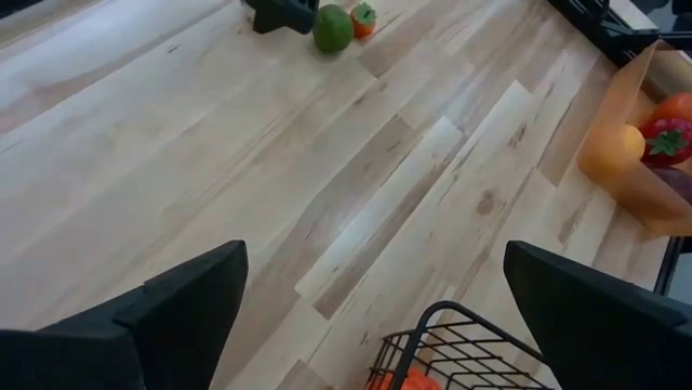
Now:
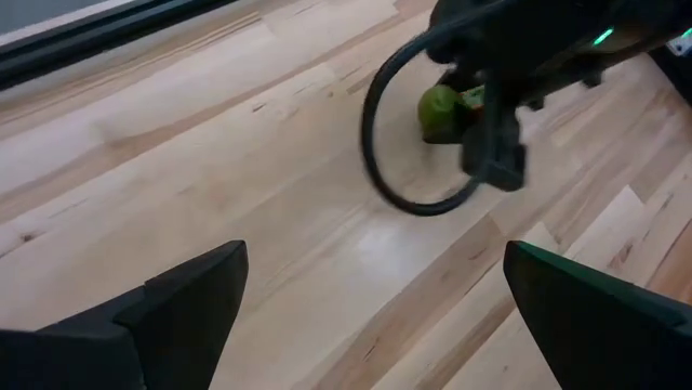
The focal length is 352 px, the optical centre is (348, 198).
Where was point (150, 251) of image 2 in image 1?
[94, 176]
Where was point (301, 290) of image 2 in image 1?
[238, 192]
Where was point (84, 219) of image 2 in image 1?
[24, 156]
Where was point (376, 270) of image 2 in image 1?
[304, 168]
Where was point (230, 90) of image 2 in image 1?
[144, 36]
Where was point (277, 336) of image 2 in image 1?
[223, 231]
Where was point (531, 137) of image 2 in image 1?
[426, 50]
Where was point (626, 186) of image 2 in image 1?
[514, 81]
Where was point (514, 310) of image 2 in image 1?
[432, 187]
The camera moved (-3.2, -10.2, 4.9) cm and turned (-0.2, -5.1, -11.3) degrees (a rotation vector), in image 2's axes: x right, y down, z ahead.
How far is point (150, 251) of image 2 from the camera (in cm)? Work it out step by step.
Match in image 1: (94, 176)
Lens distortion: small
With the camera's turn undone = (94, 176) rotated by (0.2, 5.1, 11.3) degrees = (147, 132)
Parallax in y = 132 − 251 = -119 px
Pixels from centre = 132 − 198 = -66 px
Depth = (focal length × move down − pixels from centre × move ahead) ÷ parallax = (352 × (-10.2) − (-66) × 4.9) ÷ (-119) = (-3590.4 − (-323.4)) ÷ (-119) = -3267 ÷ (-119) = 27.5 cm
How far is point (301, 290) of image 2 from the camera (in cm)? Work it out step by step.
Match in image 1: (238, 192)
Lens distortion: small
With the camera's turn undone = (238, 192) rotated by (0.2, 5.1, 11.3) degrees = (275, 173)
Parallax in y = 173 − 290 = -117 px
Pixels from centre = 173 − 198 = -25 px
Depth = (focal length × move down − pixels from centre × move ahead) ÷ parallax = (352 × (-10.2) − (-25) × 4.9) ÷ (-117) = (-3590.4 − (-122.5)) ÷ (-117) = -3467.9 ÷ (-117) = 29.6 cm
